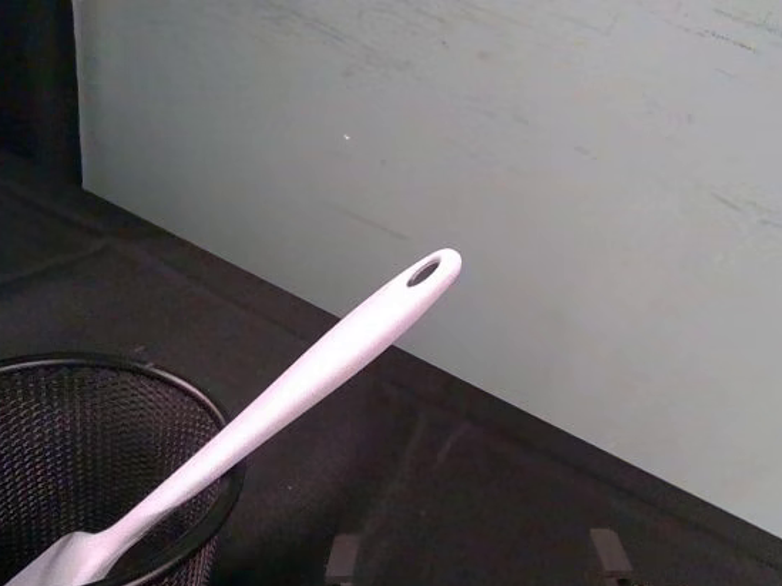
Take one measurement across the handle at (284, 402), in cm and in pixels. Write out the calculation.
True size ≈ 1.1 cm
Endpoints: (270, 385), (297, 417)
Size in the image = √((297 − 270)² + (417 − 385)²) = 42 px
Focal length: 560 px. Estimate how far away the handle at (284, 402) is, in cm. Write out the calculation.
Depth = focal length × true size ÷ size in the image = 560 × 1.1 ÷ 42 = 14.7 cm
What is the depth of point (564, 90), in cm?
57.3
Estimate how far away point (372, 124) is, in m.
0.658
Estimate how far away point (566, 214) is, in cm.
62.6
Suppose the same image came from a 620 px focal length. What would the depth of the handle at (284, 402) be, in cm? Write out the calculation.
Depth = focal length × true size ÷ size in the image = 620 × 1.1 ÷ 42 = 16.2 cm
